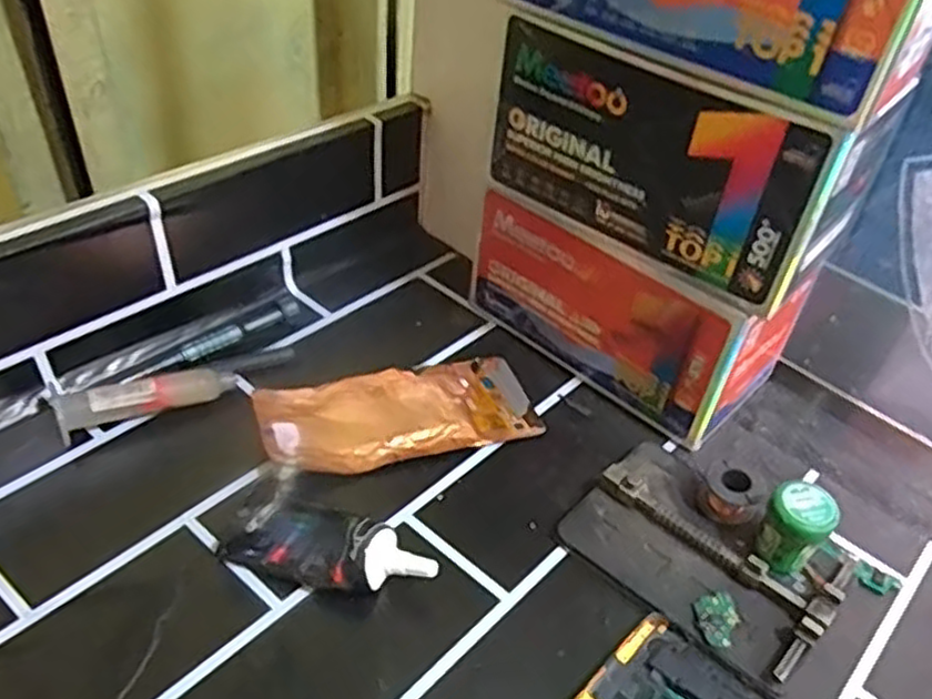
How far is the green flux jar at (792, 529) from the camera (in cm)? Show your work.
Edges: (824, 489), (761, 560)
Physical size: about 4.7 cm
Apparent size = sqrt((824 - 761)^2 + (560 - 489)^2) = 95 px
Focal length: about 790 px
Distance = focal length * physical size / apparent size = 790 * 4.7 / 95 = 39.1 cm
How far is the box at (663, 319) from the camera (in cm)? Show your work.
Edges: (472, 283), (773, 370)
Physical size: about 18.8 cm
Apparent size = sqrt((773 - 472)^2 + (370 - 283)^2) = 313 px
Distance = focal length * physical size / apparent size = 790 * 18.8 / 313 = 47.5 cm
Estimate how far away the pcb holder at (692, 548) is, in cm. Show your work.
Edges: (596, 484), (830, 627)
Physical size: about 13.7 cm
Apparent size = sqrt((830 - 596)^2 + (627 - 484)^2) = 274 px
Distance = focal length * physical size / apparent size = 790 * 13.7 / 274 = 39.5 cm
